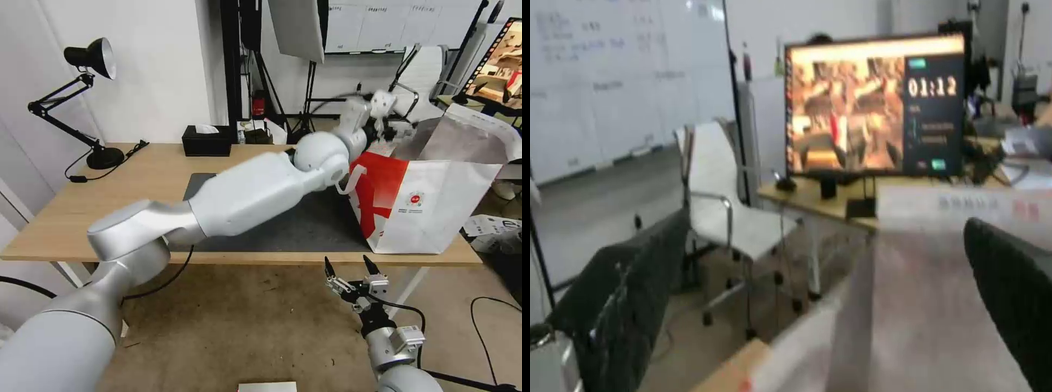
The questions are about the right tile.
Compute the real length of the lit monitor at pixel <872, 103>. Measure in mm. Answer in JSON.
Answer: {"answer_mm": 631}
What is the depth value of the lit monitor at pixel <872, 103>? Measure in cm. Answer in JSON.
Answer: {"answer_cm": 129.6}
